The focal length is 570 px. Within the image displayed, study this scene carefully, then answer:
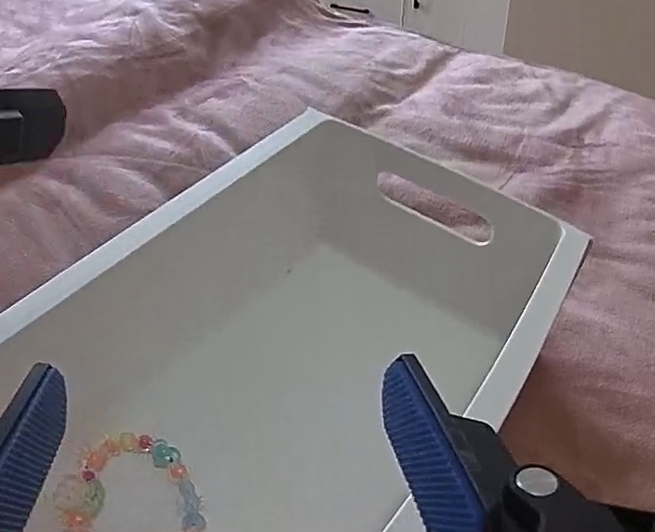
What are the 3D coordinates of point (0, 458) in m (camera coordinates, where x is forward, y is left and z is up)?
(0.077, 0.051, -0.032)

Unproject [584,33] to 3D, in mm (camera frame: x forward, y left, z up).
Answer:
(1049, -562, 465)

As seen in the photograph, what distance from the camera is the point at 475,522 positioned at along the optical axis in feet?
0.237

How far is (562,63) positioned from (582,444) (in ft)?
3.439

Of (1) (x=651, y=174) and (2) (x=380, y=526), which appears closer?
(2) (x=380, y=526)

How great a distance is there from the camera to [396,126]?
21.27 inches

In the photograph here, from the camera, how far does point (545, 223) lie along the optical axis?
0.291 metres

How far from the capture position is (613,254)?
40.7cm

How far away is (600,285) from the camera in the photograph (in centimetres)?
38.2

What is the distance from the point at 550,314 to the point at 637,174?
13.28 inches

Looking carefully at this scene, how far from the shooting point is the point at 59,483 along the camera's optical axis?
253 millimetres

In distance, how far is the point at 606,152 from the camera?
1.695ft

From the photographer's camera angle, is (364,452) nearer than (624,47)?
Yes

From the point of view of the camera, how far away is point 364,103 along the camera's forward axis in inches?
22.43

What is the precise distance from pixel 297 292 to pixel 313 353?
0.050m

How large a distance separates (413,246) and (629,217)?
22.4cm

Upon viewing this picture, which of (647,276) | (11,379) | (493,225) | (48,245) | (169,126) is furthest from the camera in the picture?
(169,126)
